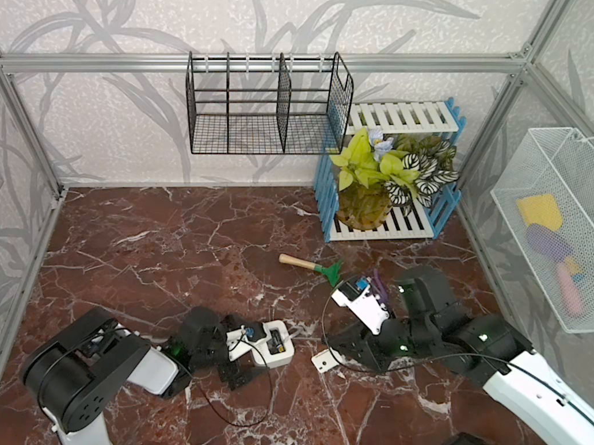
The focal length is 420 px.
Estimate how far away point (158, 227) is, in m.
1.14
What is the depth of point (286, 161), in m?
1.22
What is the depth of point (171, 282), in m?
1.03
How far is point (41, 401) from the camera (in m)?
0.48
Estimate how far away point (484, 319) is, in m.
0.54
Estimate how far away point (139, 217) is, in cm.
116.1
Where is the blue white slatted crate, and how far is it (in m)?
(424, 219), 1.129 m
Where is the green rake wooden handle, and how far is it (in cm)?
(332, 271), 104.2 cm
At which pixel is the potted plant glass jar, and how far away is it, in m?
(379, 175), 0.921 m
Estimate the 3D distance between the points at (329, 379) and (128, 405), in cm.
41.4
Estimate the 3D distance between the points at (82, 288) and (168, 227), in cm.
26.5
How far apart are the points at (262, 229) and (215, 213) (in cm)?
14.1
